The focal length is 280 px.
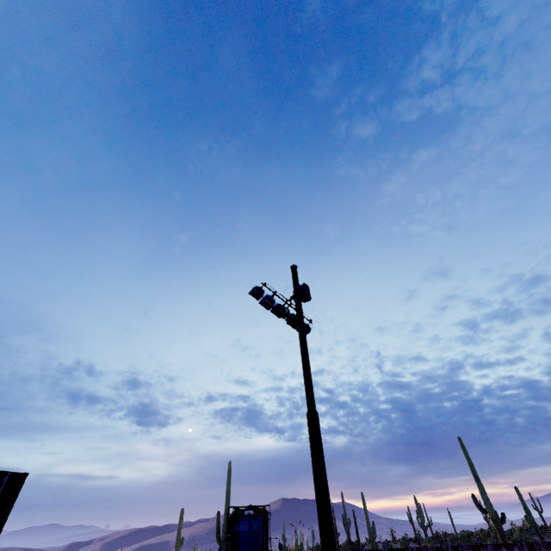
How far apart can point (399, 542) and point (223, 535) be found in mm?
54468

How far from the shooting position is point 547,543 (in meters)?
15.6

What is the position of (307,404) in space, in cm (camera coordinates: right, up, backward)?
(91, -361, -773)

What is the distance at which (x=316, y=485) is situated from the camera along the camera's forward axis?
646 centimetres

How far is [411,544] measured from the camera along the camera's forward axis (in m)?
68.9

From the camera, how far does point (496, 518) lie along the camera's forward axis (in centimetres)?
2434

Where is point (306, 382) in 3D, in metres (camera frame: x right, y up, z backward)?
(0.92, -3.16, -8.11)

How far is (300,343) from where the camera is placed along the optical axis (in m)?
9.02

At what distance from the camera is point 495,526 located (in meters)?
24.1

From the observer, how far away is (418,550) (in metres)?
16.9

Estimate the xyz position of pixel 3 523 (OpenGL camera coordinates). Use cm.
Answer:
(-821, -748, -830)

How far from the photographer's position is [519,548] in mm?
15812

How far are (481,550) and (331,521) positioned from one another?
18.4 meters

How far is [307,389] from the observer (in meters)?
7.98
